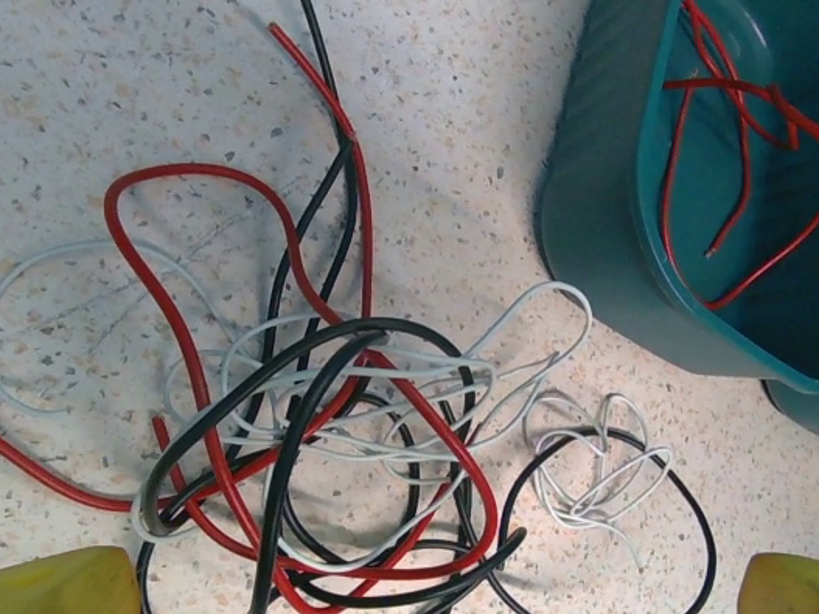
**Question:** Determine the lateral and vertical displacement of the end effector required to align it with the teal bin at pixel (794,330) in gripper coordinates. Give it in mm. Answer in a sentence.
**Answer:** To center the teal bin at pixel (794,330) on the tool axis, the gripper moves 174 mm right and 47 mm down.

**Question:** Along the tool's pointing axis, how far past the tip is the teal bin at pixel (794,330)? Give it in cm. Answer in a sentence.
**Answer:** Projected onto the approach axis, the distance from the fingertips to the teal bin at pixel (794,330) comes to 20.3 cm.

